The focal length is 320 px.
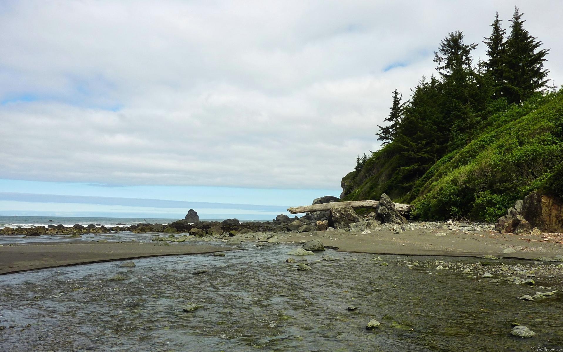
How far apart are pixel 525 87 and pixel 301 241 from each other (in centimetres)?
3197

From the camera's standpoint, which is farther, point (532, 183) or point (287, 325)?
point (532, 183)

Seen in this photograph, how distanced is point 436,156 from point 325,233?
15.7m

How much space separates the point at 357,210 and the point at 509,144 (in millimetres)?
20376

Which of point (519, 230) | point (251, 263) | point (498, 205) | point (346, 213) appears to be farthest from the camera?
point (346, 213)

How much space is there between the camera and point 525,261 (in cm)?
942

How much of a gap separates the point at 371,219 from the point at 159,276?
16933 mm

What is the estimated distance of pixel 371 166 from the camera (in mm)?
47750

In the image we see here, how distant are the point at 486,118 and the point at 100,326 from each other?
33.3 metres

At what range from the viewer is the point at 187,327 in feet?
14.9

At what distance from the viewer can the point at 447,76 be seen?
43.0 m

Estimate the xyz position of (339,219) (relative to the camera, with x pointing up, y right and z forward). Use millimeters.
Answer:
(-3284, 4335, 24062)

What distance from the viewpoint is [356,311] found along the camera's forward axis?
5188 millimetres

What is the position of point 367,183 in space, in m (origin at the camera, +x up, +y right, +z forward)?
(-0.98, 11.74, 43.59)

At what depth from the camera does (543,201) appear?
12906 mm

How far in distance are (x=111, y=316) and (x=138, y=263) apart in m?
5.90

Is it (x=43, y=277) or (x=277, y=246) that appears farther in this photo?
(x=277, y=246)

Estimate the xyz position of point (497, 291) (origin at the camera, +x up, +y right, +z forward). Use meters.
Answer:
(-2.23, 4.16, 6.16)

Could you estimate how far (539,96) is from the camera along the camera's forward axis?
26.4m

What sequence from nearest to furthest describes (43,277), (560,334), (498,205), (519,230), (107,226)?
(560,334) < (43,277) < (519,230) < (498,205) < (107,226)

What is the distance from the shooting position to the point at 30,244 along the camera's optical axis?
1702cm

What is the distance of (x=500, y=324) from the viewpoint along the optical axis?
439cm
